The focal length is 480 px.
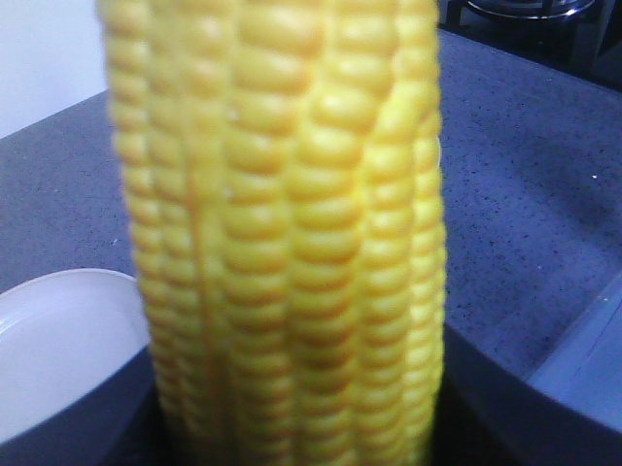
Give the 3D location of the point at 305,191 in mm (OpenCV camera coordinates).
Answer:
(1, -3, 63)

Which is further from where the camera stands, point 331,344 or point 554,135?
point 554,135

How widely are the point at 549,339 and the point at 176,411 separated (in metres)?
0.340

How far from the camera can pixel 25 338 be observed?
15.08 inches

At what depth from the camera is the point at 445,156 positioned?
19.01 inches

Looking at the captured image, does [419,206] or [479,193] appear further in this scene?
[479,193]

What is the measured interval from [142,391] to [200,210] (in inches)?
1.38

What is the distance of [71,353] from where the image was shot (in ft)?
1.211

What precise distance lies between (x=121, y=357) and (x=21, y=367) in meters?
0.078

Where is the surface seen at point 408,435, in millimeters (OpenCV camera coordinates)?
(18, 37, 81)

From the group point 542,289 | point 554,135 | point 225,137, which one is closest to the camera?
point 225,137

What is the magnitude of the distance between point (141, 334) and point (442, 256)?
1.107 feet

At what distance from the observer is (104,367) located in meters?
0.361

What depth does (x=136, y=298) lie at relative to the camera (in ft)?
1.234

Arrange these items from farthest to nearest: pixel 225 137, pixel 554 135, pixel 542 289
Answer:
1. pixel 554 135
2. pixel 542 289
3. pixel 225 137

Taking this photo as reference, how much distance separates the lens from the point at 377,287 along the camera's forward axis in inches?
2.73

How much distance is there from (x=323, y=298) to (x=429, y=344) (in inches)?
0.90

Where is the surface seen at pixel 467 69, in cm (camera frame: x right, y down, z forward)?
(20.7, -17.8, 59.5)

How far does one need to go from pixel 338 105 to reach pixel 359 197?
1.3 cm

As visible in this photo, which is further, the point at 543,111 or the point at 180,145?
the point at 543,111

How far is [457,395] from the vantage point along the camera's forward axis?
7.7cm

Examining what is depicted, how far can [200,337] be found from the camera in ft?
0.235

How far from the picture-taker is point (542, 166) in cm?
47.0
